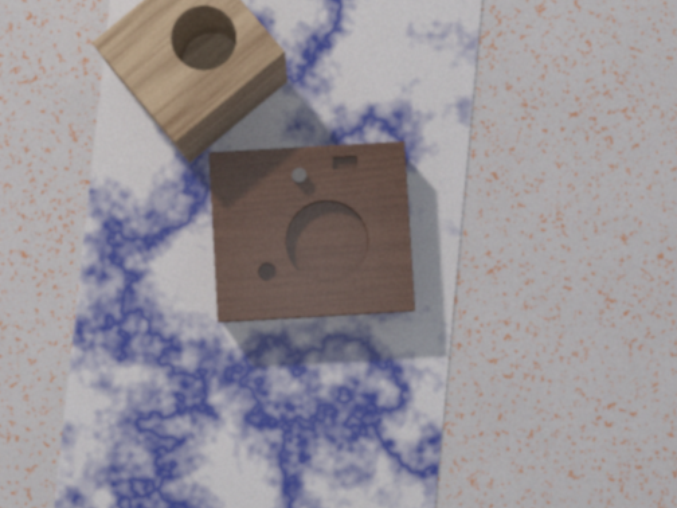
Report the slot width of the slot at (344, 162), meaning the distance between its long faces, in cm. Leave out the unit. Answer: 0.7
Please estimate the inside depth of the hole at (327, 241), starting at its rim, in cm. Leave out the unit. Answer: 0.9
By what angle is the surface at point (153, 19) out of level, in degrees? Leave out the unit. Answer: 0
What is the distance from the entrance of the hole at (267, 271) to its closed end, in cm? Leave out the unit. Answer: 0.9
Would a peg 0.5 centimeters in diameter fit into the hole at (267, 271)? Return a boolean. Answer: True
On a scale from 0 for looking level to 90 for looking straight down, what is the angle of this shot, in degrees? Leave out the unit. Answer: 86
